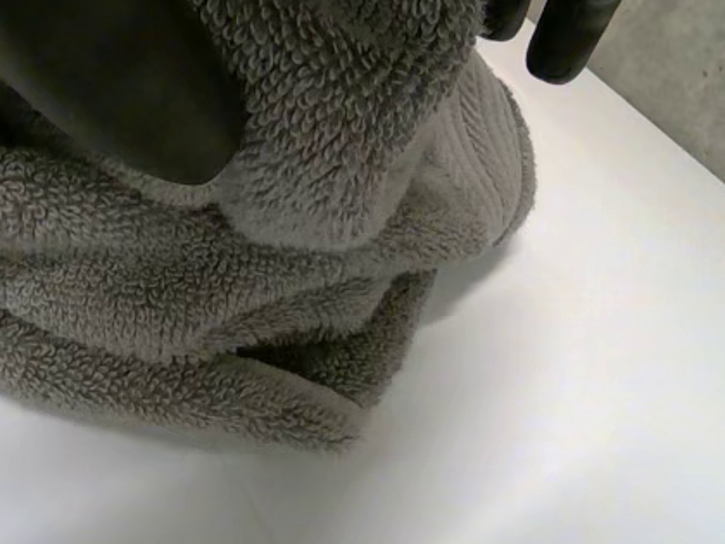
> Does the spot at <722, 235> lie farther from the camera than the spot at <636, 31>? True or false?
false
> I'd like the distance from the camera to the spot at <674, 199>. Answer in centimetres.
About 51.4 cm.
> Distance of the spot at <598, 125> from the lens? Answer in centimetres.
Close to 54.4 cm.
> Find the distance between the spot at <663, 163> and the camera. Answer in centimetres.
55.5 cm, roughly.
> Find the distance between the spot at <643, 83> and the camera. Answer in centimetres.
The depth is 62.2 cm.
